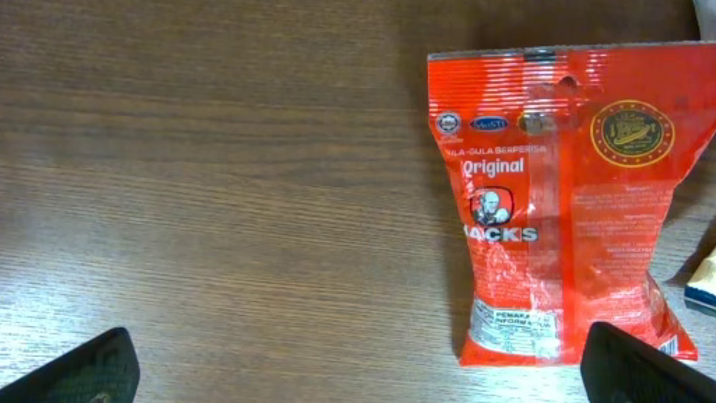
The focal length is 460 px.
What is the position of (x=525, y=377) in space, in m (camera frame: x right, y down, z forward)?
(0.095, 0.099, 0.257)

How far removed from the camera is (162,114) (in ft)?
0.699

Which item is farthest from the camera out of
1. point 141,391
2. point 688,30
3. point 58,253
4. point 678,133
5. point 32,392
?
point 141,391

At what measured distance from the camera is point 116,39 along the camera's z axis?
0.669ft

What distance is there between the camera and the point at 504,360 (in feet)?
0.726

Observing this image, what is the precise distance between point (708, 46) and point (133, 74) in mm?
240

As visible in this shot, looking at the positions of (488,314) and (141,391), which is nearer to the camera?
(488,314)

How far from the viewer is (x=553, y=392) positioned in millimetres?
260

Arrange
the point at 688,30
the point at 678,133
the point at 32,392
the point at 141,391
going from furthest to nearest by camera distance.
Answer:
the point at 141,391 → the point at 688,30 → the point at 678,133 → the point at 32,392

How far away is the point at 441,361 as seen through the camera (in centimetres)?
25.3

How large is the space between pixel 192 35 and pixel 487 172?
0.472 feet

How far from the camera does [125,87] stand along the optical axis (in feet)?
0.688

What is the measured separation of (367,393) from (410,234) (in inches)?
3.87

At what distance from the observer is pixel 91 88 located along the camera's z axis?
21.0 centimetres

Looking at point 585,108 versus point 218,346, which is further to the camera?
point 218,346

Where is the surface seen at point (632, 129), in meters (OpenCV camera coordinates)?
(0.105, -0.027, 0.170)

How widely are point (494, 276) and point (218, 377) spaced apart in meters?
0.162

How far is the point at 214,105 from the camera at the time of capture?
0.697 ft

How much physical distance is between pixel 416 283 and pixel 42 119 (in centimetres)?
19.9

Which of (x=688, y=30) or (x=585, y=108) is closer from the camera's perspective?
(x=585, y=108)

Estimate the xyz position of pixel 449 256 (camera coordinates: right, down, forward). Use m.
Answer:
(0.047, 0.028, 0.235)

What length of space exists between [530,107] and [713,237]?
0.465 feet

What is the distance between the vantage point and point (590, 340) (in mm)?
93
